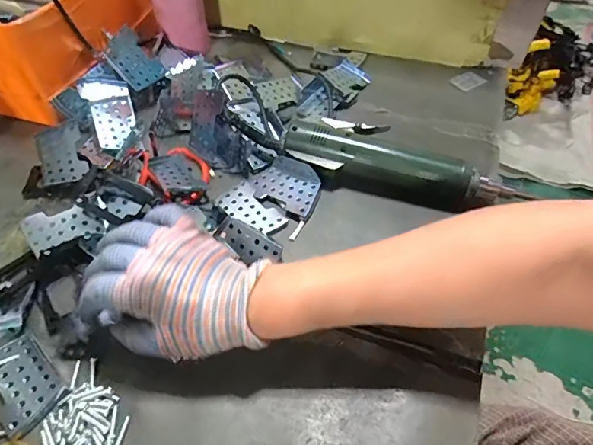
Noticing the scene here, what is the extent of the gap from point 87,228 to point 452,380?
1.067ft

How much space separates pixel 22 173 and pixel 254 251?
0.897ft

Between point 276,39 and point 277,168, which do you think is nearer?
point 277,168

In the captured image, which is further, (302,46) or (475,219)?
(302,46)

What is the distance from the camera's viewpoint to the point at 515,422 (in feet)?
1.621

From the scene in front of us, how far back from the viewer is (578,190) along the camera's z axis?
1.541 meters

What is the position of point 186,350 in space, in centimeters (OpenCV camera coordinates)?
(-7.5, 8.7, 30.0)

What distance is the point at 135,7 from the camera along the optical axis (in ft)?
1.964

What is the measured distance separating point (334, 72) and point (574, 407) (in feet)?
3.366

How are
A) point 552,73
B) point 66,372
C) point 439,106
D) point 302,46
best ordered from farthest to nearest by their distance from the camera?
1. point 552,73
2. point 302,46
3. point 439,106
4. point 66,372

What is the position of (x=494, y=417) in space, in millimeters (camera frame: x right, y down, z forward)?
(213, 211, 491)

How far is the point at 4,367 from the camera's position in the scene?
32.5 centimetres

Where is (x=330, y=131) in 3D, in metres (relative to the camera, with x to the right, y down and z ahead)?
(0.034, -0.091, 0.448)

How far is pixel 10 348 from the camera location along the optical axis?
336 millimetres

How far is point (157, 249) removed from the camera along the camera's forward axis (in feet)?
1.007

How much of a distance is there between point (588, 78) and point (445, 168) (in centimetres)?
192.5

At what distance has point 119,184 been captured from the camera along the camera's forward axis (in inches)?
15.60

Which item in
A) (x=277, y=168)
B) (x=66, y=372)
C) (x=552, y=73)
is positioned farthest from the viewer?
(x=552, y=73)

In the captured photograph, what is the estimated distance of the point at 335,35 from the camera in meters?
0.615

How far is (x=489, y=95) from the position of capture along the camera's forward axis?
0.568 meters

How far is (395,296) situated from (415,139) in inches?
10.95

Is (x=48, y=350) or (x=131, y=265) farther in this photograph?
(x=48, y=350)

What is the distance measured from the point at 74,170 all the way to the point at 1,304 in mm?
150
